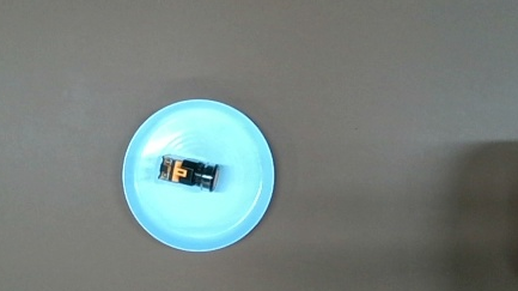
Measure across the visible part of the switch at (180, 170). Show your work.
Physical size ≈ 6.5 cm
Endpoints: (160, 166), (214, 178)
Size in the image = √((214 - 160)² + (178 - 166)²) = 55 px
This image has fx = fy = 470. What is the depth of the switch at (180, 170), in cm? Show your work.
Distance = focal length × physical size / size in the image = 470 × 6.5 / 55 = 55.5 cm
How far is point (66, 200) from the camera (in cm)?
58.9
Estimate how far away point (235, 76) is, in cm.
58.5
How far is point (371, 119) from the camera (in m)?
0.582
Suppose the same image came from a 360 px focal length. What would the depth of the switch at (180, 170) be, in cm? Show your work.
Distance = focal length × physical size / size in the image = 360 × 6.5 / 55 = 42.5 cm
